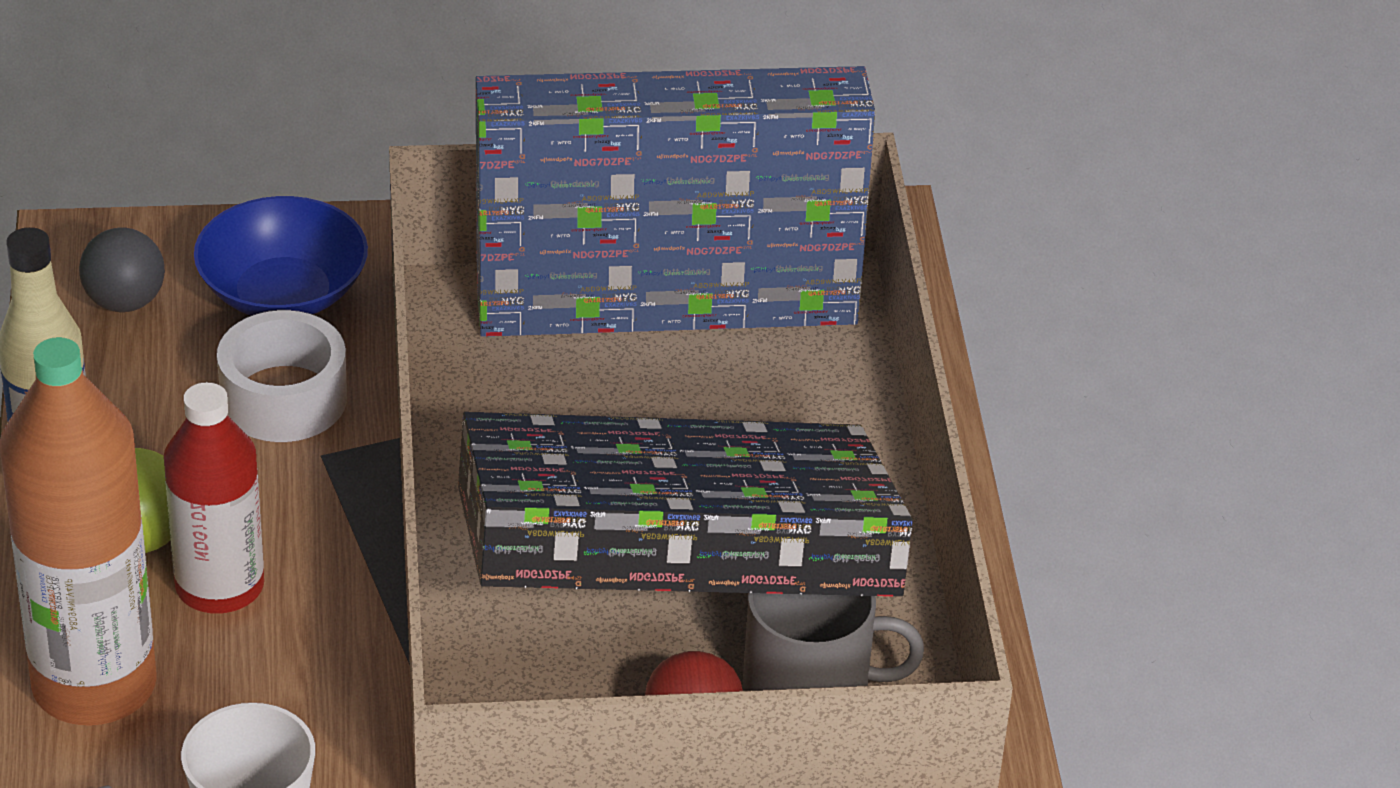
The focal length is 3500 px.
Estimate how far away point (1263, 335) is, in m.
3.88
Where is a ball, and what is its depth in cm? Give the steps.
Location: (121, 269)
Opposite edges: (92, 239), (152, 299)
Size in the image = √((152 − 92)² + (299 − 239)²) = 85 px
Physical size ≈ 6.6 cm
Distance from the camera = focal length × physical size ÷ size in the image = 3500 × 6.6 ÷ 85 = 271.8 cm
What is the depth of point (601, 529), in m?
2.36
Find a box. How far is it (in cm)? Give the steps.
Location: (680, 505)
Opposite edges: (461, 498), (906, 509)
Size in the image = √((906 − 461)² + (509 − 498)²) = 445 px
Physical size ≈ 31.2 cm
Distance from the camera = focal length × physical size ÷ size in the image = 3500 × 31.2 ÷ 445 = 245.4 cm
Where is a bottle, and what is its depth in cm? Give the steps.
Location: (213, 506)
Opposite edges: (167, 501), (258, 495)
Size in the image = √((258 − 167)² + (501 − 495)²) = 91 px
Physical size ≈ 6.4 cm
Distance from the camera = focal length × physical size ÷ size in the image = 3500 × 6.4 ÷ 91 = 246.2 cm
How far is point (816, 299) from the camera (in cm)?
276.8
